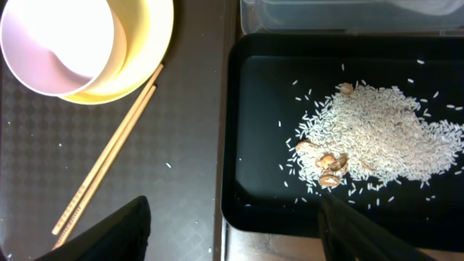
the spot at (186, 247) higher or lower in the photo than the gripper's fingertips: lower
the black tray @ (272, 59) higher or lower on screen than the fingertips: higher
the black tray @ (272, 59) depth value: 25 centimeters
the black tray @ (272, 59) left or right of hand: right
